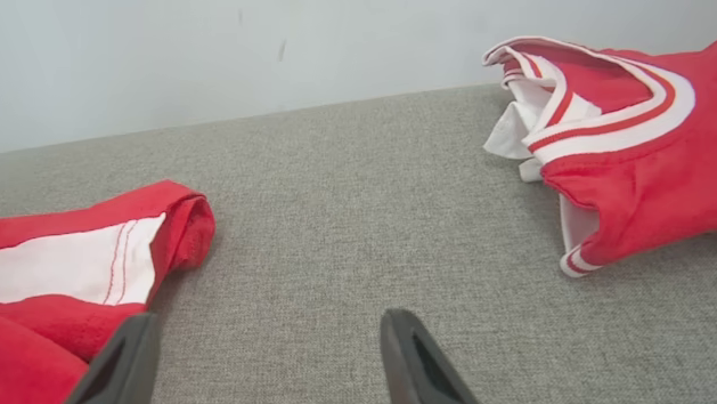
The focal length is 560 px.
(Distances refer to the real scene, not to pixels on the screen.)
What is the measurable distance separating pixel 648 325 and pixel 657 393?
0.026m

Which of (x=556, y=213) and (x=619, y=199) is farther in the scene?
(x=556, y=213)

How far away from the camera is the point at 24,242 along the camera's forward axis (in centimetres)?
22.0

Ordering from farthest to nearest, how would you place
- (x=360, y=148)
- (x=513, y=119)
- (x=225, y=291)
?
(x=360, y=148), (x=513, y=119), (x=225, y=291)

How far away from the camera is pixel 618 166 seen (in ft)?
0.686

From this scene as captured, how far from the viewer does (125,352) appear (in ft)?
0.284

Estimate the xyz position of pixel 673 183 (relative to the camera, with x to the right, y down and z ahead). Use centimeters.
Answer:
(10.3, -0.6, 20.0)

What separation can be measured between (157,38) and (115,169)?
0.226 metres

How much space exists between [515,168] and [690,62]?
0.299 feet

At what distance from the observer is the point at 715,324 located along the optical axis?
7.20 inches

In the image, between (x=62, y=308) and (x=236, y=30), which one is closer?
(x=62, y=308)

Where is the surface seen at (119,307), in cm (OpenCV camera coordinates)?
(-8.3, 3.6, 18.5)

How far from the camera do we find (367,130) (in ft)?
1.095

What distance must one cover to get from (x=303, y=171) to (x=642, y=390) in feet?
0.594

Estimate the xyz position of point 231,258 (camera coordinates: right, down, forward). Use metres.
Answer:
(-0.053, 0.024, 0.232)

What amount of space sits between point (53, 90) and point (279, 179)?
0.368 m

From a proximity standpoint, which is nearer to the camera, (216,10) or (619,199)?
(619,199)

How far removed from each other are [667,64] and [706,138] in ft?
0.249

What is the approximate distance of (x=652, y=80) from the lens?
0.876 feet

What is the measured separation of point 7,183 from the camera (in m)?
0.331

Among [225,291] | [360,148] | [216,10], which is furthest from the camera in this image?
[216,10]

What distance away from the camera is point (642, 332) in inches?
7.19

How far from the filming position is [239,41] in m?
0.512
